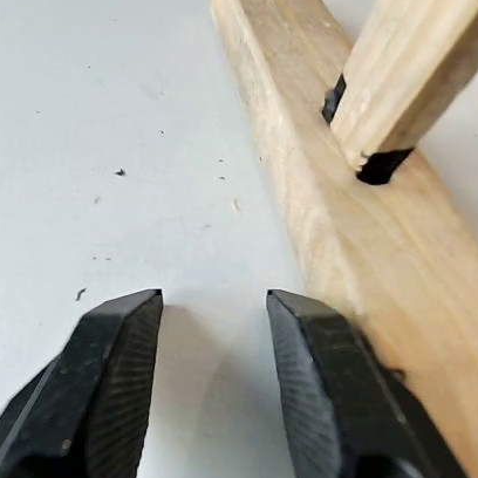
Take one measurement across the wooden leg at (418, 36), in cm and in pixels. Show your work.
True size ≈ 2.5 cm
Edge pixels: (376, 1), (469, 78)
Size in the image = √((469 - 376)² + (78 - 1)²) = 121 px
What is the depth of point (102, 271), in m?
0.11
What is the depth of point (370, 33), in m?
0.08
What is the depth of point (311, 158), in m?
0.10
